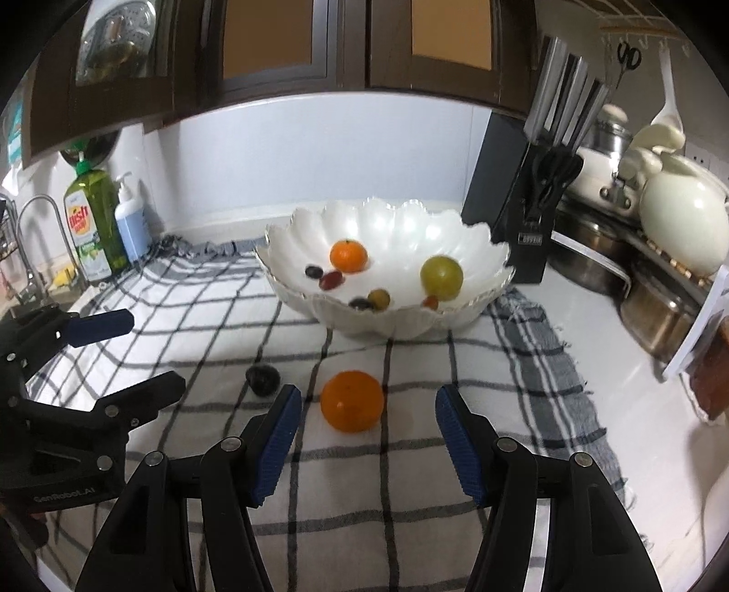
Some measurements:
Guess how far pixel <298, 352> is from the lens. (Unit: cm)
It's about 25.4 cm away.

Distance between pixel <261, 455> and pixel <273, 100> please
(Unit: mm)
Straight line: 475 mm.

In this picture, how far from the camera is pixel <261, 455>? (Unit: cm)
The depth is 7.2 cm.

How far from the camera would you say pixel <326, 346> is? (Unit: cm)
It's 26.1 cm away.

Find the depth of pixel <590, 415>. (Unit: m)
Close to 0.179 m.

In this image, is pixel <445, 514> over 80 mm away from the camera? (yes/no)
Yes.

